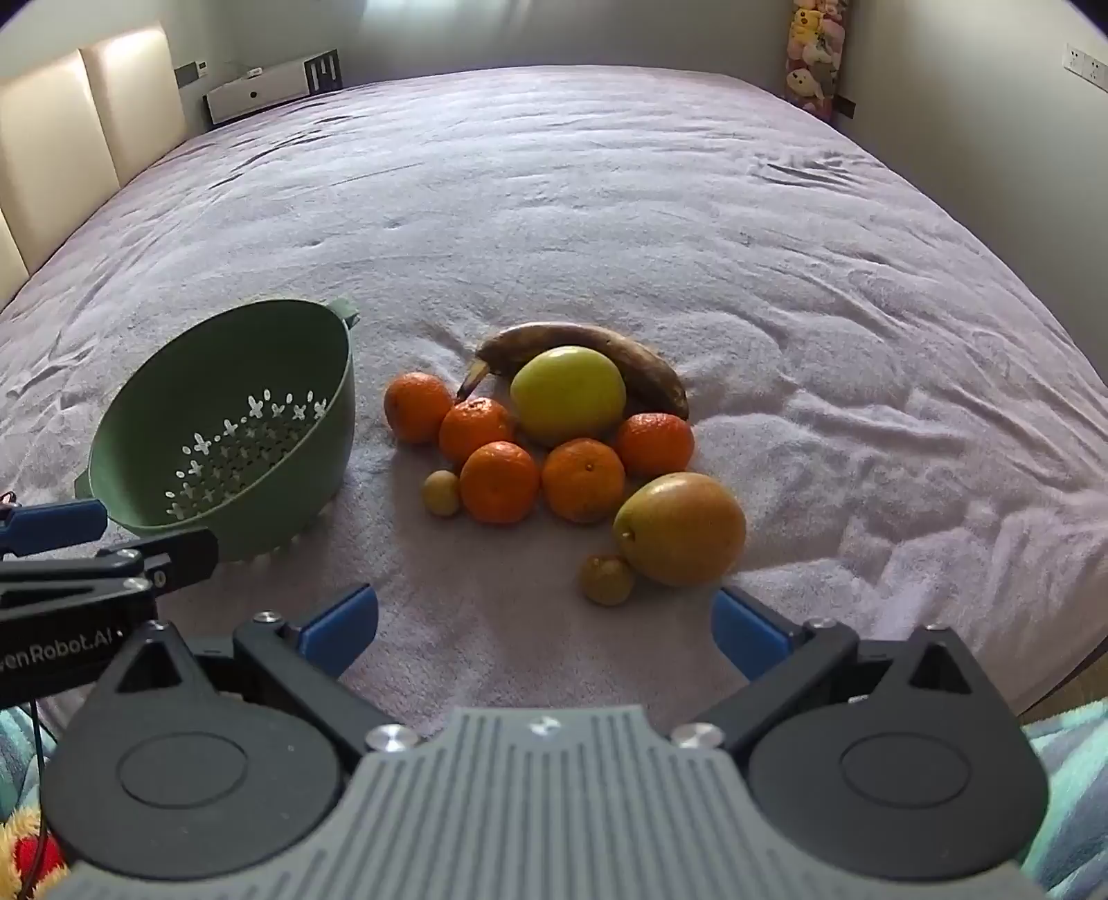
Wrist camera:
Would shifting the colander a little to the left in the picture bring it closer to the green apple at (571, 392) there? No.
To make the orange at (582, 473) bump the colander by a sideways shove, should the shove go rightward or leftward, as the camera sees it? Leftward.
